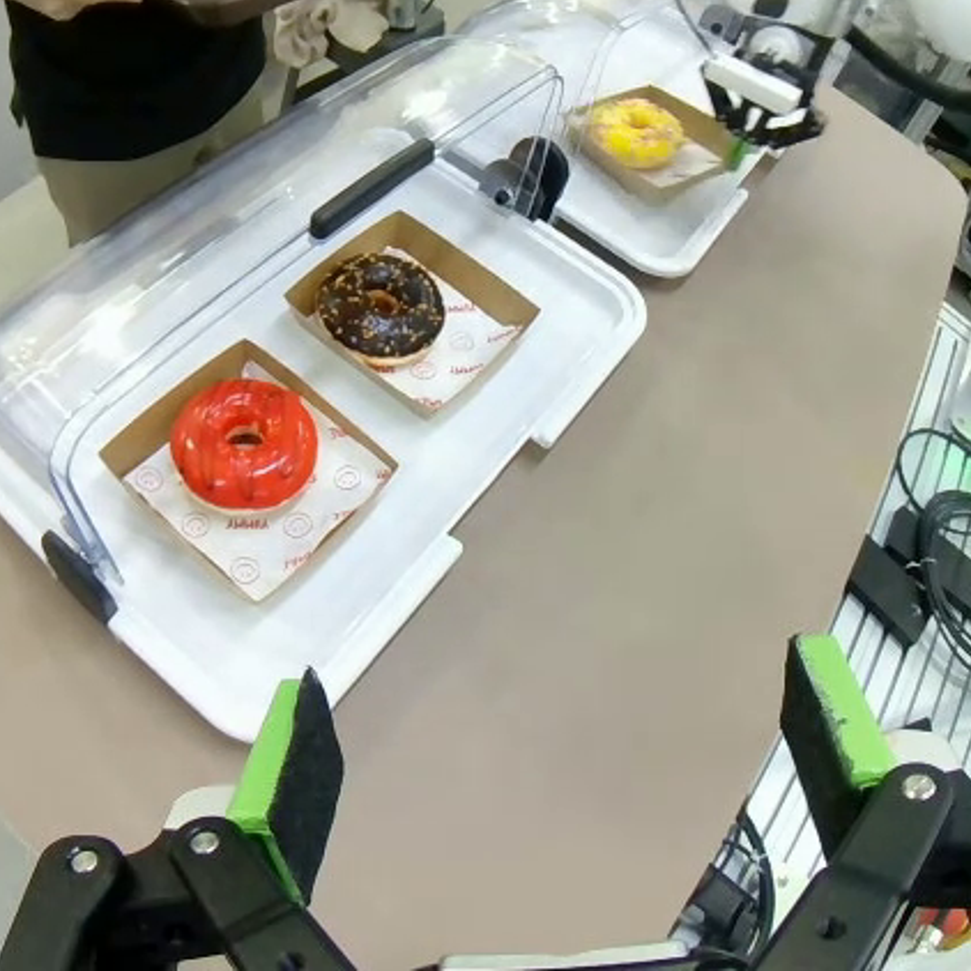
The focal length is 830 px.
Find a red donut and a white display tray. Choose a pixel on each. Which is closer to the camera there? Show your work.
Red donut: at (245, 440), depth ≈ 51.2 cm
White display tray: at (219, 647), depth ≈ 45.9 cm
Comparison: 45.9 < 51.2
Closer: white display tray
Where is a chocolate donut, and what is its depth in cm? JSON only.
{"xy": [378, 304], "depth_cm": 59.2}
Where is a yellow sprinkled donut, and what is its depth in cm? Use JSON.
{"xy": [638, 132], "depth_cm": 74.8}
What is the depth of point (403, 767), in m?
0.459
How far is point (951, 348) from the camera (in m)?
1.001
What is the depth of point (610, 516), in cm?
57.9
